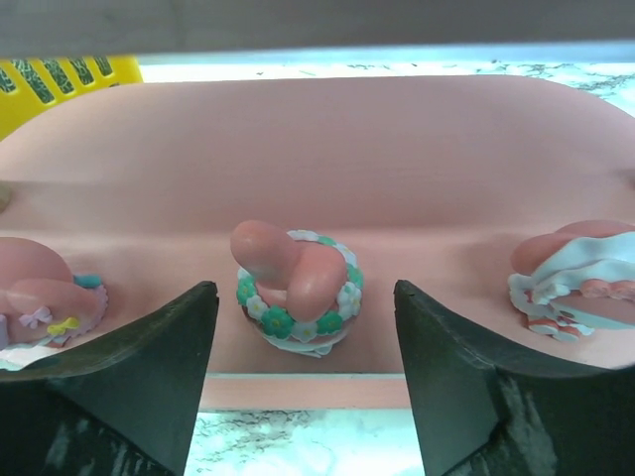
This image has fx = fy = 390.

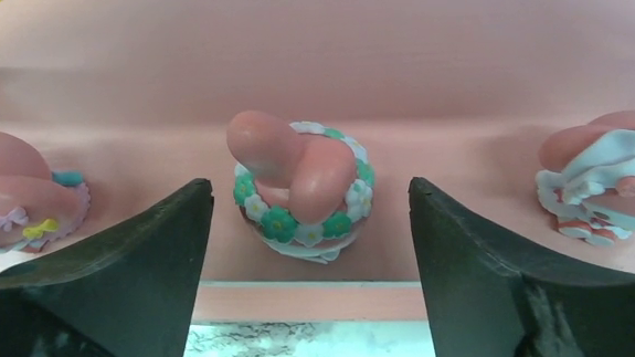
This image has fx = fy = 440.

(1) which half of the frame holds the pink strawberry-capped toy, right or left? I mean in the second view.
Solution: Right.
